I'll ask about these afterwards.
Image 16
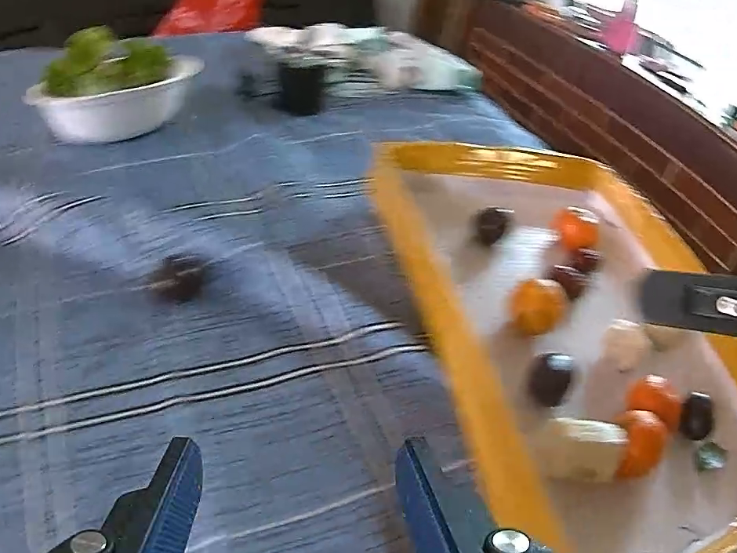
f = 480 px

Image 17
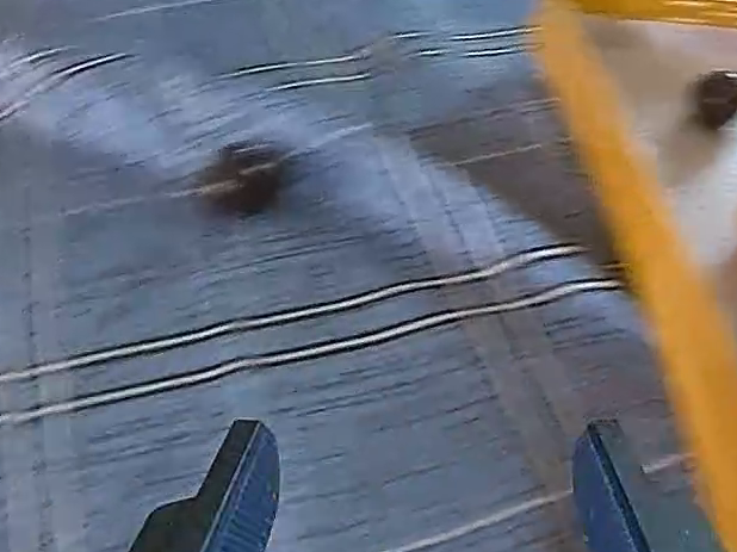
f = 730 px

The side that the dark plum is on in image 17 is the left.
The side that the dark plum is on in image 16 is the left.
